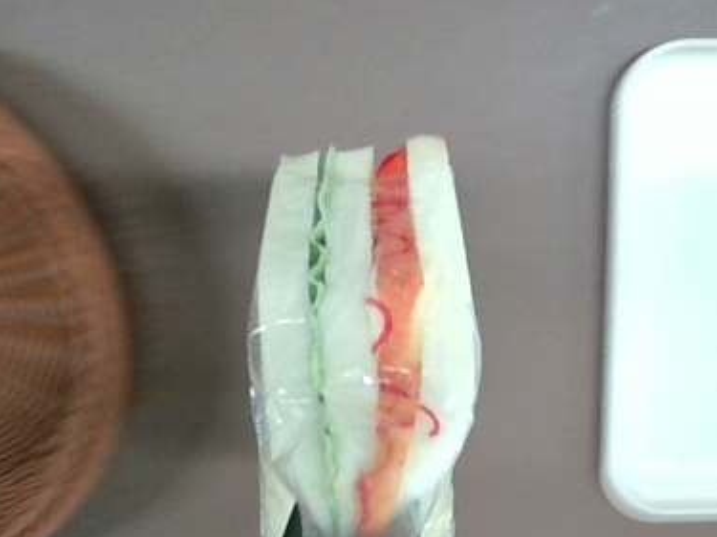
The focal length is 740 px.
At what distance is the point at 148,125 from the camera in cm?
41.2

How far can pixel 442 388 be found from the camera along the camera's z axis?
141mm

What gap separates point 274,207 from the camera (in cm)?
17.1

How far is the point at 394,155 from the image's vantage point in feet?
0.580

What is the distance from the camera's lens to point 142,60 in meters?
0.406

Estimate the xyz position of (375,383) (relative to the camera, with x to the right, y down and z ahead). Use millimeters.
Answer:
(4, 22, 140)

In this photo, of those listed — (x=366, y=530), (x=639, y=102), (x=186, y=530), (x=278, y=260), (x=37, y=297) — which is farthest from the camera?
(x=186, y=530)

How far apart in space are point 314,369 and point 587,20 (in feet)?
0.973

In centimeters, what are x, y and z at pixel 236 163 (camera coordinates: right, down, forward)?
(-6.4, -5.6, 41.0)

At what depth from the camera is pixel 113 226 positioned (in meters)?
0.426

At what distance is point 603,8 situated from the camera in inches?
14.41

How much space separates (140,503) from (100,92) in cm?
23.8

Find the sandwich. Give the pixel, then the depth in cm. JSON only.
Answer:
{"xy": [366, 367], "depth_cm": 14.1}

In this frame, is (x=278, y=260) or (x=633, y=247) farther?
(x=633, y=247)

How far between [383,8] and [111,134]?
15.9cm

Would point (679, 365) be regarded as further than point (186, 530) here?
No

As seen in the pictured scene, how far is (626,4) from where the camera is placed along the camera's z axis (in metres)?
0.364

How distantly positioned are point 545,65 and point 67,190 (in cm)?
24.2
